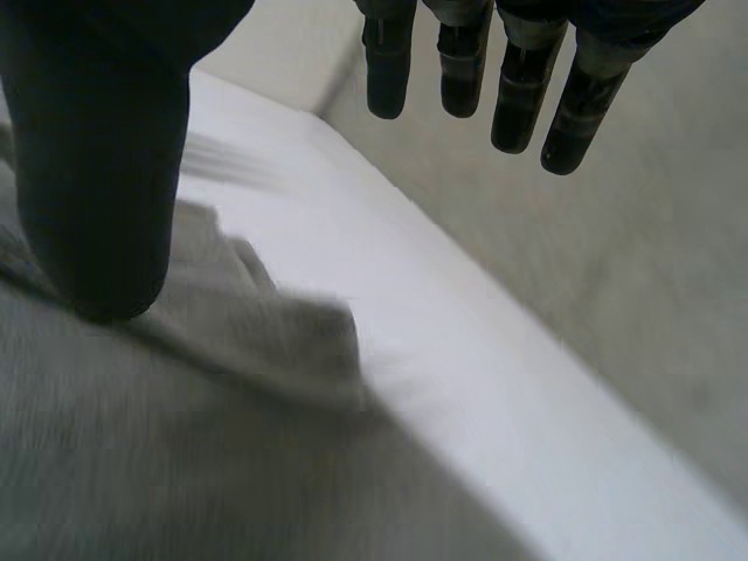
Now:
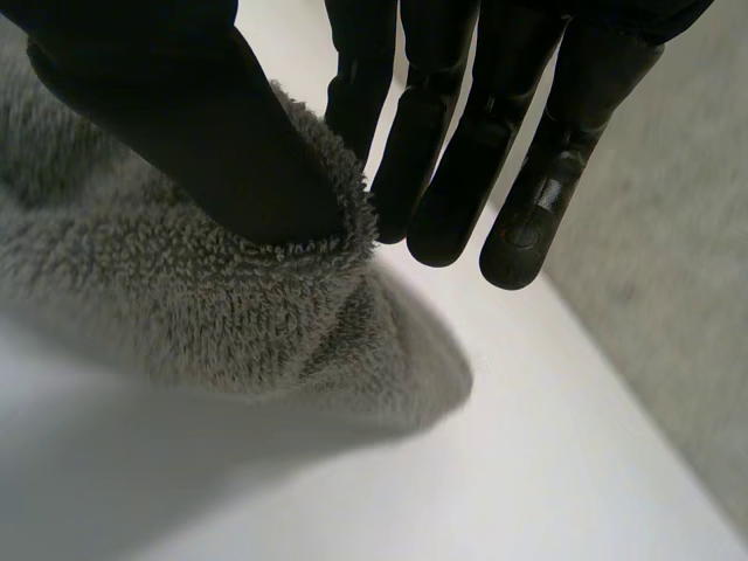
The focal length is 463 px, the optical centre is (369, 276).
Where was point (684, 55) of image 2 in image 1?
[698, 145]
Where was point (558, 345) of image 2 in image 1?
[638, 471]
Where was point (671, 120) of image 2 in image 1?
[701, 209]
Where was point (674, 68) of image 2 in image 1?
[691, 158]
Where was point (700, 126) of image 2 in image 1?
[735, 212]
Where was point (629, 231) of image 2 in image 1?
[684, 327]
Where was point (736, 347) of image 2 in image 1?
out of view
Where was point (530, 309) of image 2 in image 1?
[597, 433]
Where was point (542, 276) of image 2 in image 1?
[599, 382]
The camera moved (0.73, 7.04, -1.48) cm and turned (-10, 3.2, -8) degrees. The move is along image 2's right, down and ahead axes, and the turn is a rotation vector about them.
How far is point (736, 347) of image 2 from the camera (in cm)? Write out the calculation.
Match in image 1: out of view, so can't triangulate
Estimated depth ≈ 52.5 cm
